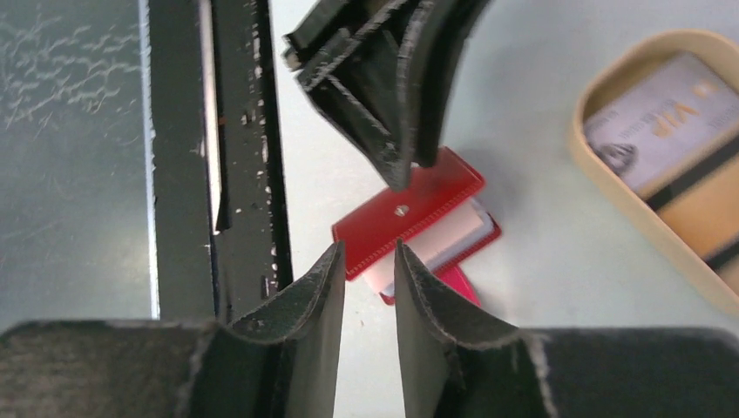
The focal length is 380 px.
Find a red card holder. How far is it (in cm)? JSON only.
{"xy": [422, 215], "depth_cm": 23.0}
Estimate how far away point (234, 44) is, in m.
0.353
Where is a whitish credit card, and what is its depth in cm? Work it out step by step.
Location: (675, 111)
Edge pixels: (638, 83), (690, 155)
Span in the image = sqrt((690 - 638)^2 + (155 - 83)^2) = 89 px
Physical span ≈ 5.6 cm
Distance = focal length * physical span / span in the image = 380 * 5.6 / 89 = 23.9 cm
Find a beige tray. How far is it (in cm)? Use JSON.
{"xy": [701, 43], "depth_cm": 22.9}
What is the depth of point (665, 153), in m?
0.235
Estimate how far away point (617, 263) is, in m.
0.259
